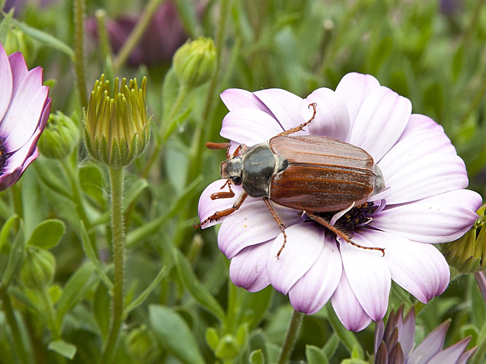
How far off is the insect on flower seen at (300, 177) from the surface at (336, 254)? Answer: 0.014m
the depth at the osteospermum flower seen at (370, 224)? Answer: 0.180m
I want to know how far the insect on flower seen at (300, 177) is from the camera. Answer: 0.170m
How far is the osteospermum flower seen at (370, 224) located from the surface at (295, 271)? Answer: 0.023m
Determine the distance from the surface at (114, 157) to the surface at (265, 168). Answer: 0.027m
